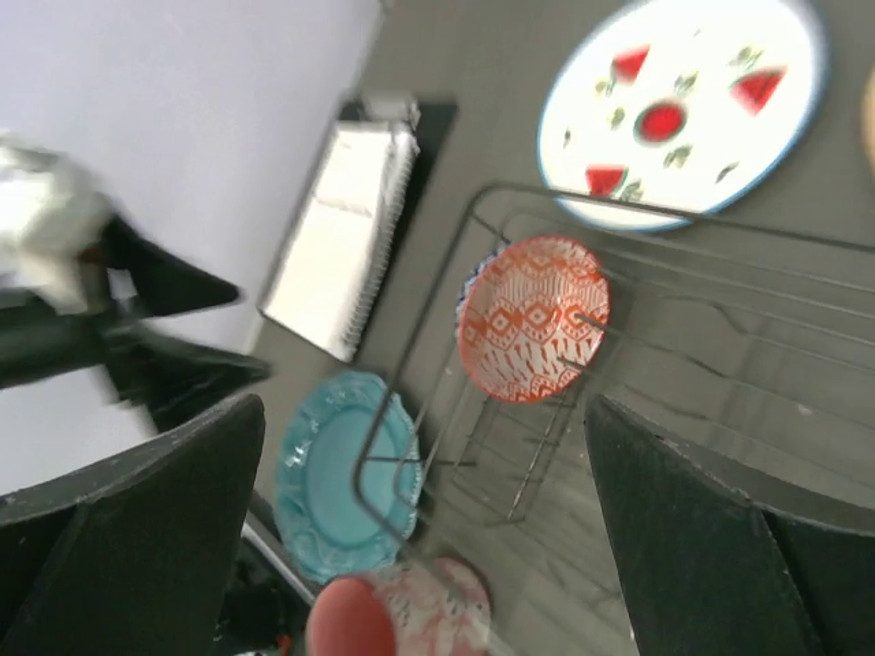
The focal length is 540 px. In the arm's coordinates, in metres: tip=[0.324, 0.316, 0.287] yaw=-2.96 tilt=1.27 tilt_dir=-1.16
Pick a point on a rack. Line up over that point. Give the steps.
Rack: pixel (736, 342)
Where the gripper would land: (676, 468)
Offset right in the image ≈ 0.049 m
Offset up in the image ≈ 0.080 m
Image right, in the arm's axes = (cos(yaw), sin(yaw)) = (cos(-2.96), sin(-2.96)) = (-0.984, -0.181)
Image up, in the arm's axes = (-sin(yaw), cos(yaw)) = (0.181, -0.984)
Move = offset right * image right + offset up * image up = 0.049 * (-0.984, -0.181) + 0.080 * (0.181, -0.984) = (-0.034, -0.088) m
Target = tip + move = (0.324, 0.316) + (-0.034, -0.088) = (0.290, 0.228) m
Length of the move = sqrt((-0.034)^2 + (-0.088)^2) = 0.094 m
Lined up already (within 0.02 m)? 0.094 >= 0.02, so no
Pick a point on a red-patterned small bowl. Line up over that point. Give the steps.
Red-patterned small bowl: pixel (521, 327)
Where the gripper would land: (676, 468)
Offset right in the image ≈ -0.068 m
Offset up in the image ≈ 0.091 m
Image right, in the arm's axes = (cos(yaw), sin(yaw)) = (cos(-2.96), sin(-2.96)) = (-0.984, -0.181)
Image up, in the arm's axes = (-sin(yaw), cos(yaw)) = (0.181, -0.984)
Move = offset right * image right + offset up * image up = -0.068 * (-0.984, -0.181) + 0.091 * (0.181, -0.984) = (0.083, -0.077) m
Target = tip + move = (0.324, 0.316) + (0.083, -0.077) = (0.407, 0.239) m
Length of the move = sqrt(0.083^2 + (-0.077)^2) = 0.113 m
Lined up already (within 0.02 m)? 0.113 >= 0.02, so no
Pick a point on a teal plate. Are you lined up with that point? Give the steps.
Teal plate: pixel (330, 533)
Where the gripper would land: (676, 468)
Offset right in the image ≈ -0.334 m
Offset up in the image ≈ -0.049 m
Image right, in the arm's axes = (cos(yaw), sin(yaw)) = (cos(-2.96), sin(-2.96)) = (-0.984, -0.181)
Image up, in the arm's axes = (-sin(yaw), cos(yaw)) = (0.181, -0.984)
Move = offset right * image right + offset up * image up = -0.334 * (-0.984, -0.181) + (-0.049) * (0.181, -0.984) = (0.320, 0.109) m
Target = tip + move = (0.324, 0.316) + (0.320, 0.109) = (0.644, 0.425) m
Length of the move = sqrt(0.320^2 + 0.109^2) = 0.338 m
Lined up (within 0.02 m)? 0.338 >= 0.02, so no
